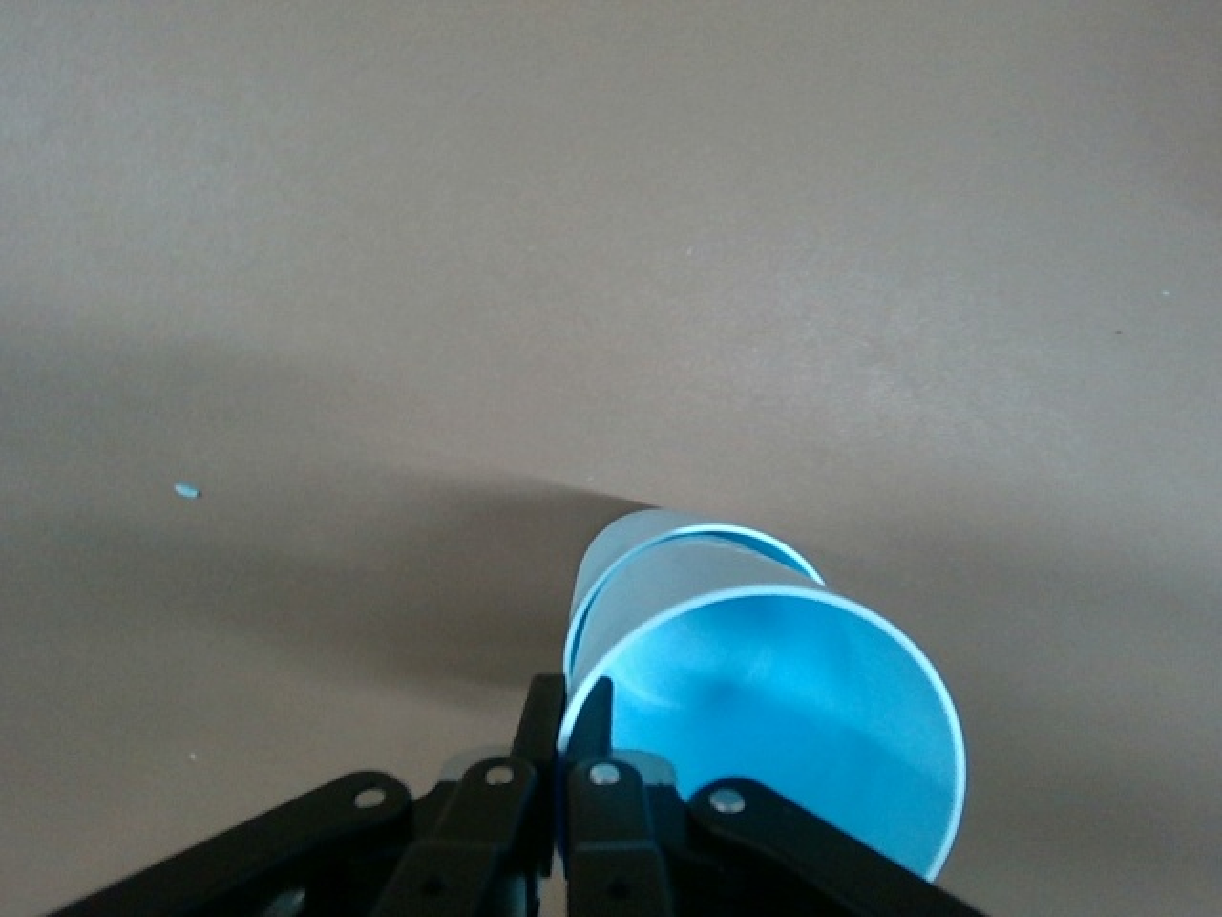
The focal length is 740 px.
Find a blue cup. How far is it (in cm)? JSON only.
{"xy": [749, 673], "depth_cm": 21.2}
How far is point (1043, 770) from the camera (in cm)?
30.9
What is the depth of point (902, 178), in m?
0.265
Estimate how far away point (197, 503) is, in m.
0.246
